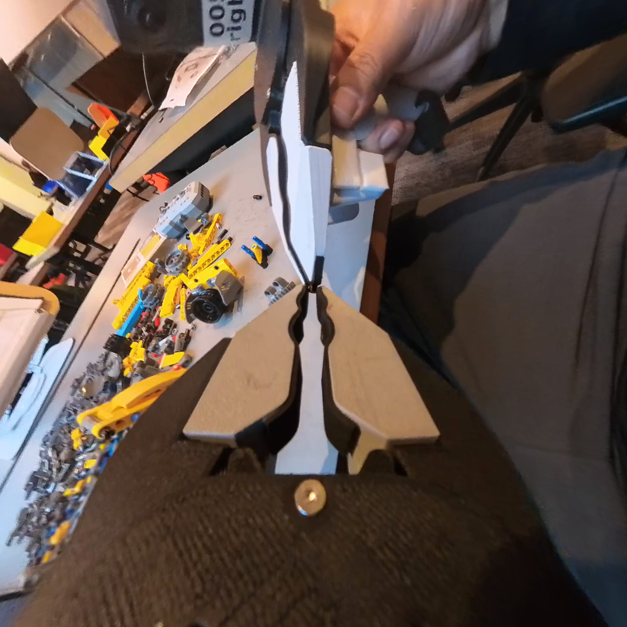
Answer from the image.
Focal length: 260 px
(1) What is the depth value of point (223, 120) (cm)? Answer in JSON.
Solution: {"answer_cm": 49.5}
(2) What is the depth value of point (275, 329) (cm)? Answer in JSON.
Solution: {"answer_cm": 10.0}
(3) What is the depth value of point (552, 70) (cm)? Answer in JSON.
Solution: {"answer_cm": 67.2}
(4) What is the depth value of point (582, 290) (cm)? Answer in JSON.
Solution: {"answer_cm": 18.8}
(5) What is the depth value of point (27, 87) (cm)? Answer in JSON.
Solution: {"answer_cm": 446.7}
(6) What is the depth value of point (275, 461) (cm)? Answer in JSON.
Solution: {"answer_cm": 16.9}
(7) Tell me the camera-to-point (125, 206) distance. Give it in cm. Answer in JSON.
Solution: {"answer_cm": 430.9}
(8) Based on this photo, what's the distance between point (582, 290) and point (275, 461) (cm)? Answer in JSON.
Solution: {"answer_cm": 24.5}
